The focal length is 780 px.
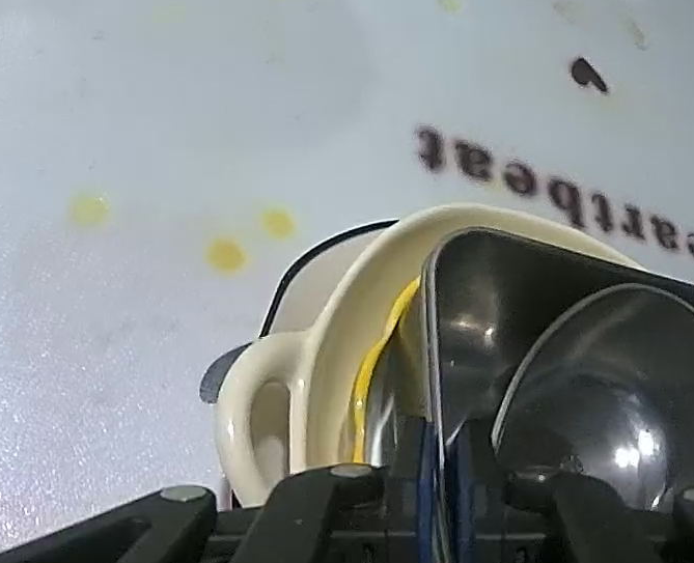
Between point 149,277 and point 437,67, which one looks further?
point 437,67

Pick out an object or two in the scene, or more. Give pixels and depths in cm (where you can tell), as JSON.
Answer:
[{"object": "square steel bowl", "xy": [476, 334]}, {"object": "cream two-handled bowl", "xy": [286, 403], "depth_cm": 19.2}]

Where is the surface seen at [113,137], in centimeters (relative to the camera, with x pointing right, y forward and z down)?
(-8.8, 27.7, -5.3)

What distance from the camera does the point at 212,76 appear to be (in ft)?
1.014

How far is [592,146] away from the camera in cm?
39.4

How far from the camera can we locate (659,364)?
0.200 m

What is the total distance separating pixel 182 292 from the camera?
0.858 ft

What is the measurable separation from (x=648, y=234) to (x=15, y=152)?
0.302 m

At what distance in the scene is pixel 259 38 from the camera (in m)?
0.329

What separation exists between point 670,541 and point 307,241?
0.716ft

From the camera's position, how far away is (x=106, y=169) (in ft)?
0.885

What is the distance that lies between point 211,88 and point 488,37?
170 millimetres

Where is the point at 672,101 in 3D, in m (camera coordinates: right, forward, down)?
(0.207, 0.456, -0.116)

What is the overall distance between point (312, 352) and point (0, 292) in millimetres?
112

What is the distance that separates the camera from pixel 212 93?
1.000ft

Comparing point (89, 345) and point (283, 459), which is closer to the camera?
point (283, 459)

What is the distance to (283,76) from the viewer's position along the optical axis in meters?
0.325
